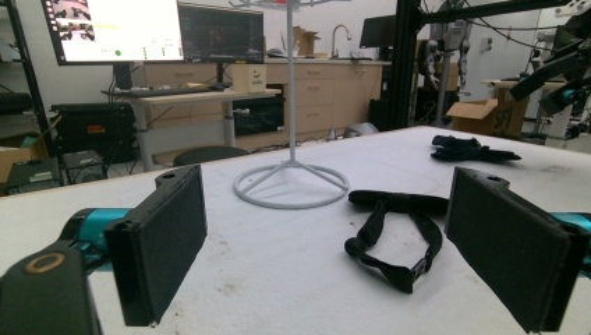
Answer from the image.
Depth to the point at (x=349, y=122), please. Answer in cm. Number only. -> 345.3
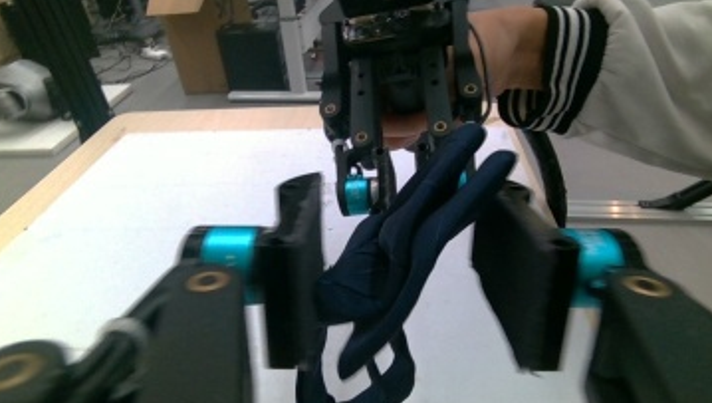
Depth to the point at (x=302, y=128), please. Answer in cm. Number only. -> 59.0
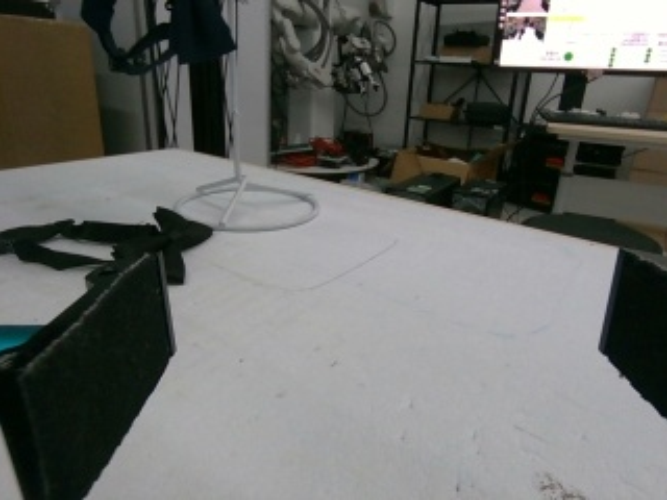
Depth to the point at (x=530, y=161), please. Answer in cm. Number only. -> 267.7
